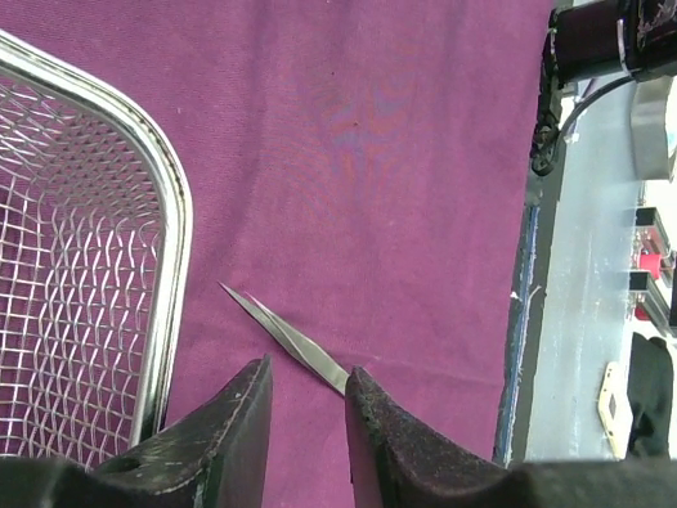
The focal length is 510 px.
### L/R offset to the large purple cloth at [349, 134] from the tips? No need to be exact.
Should be 2 cm right.

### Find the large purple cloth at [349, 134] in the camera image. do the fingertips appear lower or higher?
The fingertips are lower in the camera image.

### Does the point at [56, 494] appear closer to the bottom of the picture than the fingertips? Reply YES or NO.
YES.

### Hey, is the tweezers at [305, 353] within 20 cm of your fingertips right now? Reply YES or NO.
YES

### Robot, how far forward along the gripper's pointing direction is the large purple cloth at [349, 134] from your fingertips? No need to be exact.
Approximately 15 cm.

